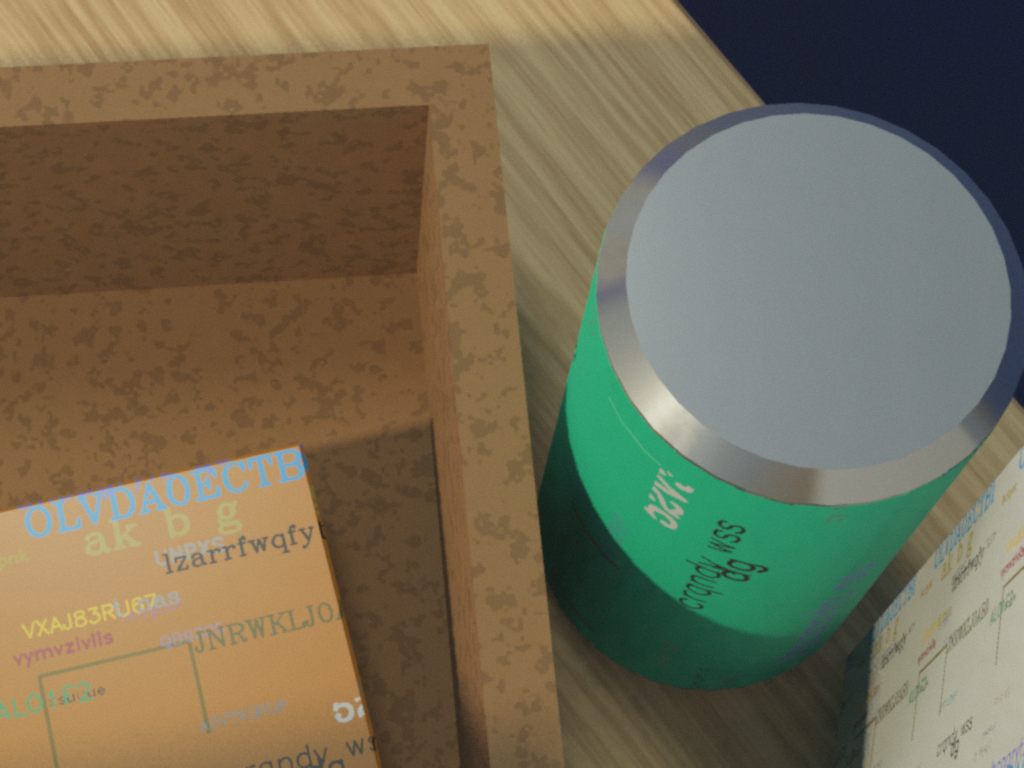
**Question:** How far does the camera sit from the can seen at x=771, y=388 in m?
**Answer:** 0.32 m

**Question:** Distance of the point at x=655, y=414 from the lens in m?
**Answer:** 0.32 m

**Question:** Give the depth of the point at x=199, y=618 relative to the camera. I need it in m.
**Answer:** 0.40 m

